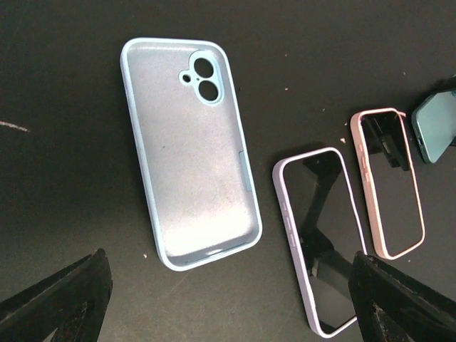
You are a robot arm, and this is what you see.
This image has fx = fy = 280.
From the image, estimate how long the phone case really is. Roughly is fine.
It comes to about 15 centimetres.
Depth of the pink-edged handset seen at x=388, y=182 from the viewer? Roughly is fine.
The camera is 29 centimetres from the pink-edged handset seen at x=388, y=182.
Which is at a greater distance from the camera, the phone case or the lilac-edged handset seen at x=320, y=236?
That's the lilac-edged handset.
